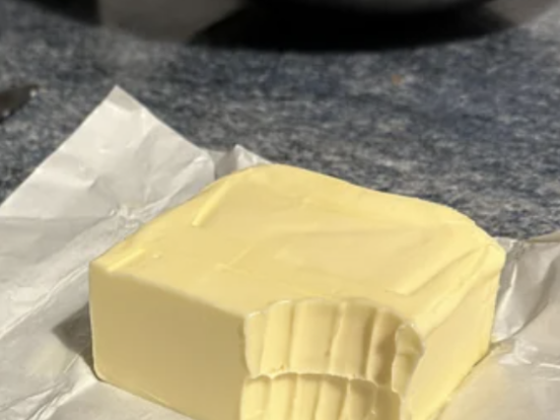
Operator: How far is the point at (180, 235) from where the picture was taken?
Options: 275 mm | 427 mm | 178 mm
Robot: 427 mm
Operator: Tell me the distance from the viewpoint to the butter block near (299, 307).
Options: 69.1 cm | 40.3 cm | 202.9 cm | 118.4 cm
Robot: 40.3 cm
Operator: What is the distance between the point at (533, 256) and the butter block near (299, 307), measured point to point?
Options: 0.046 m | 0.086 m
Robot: 0.086 m
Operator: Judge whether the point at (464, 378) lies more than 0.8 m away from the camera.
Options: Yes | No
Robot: No
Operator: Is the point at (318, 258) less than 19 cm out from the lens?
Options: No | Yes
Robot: No
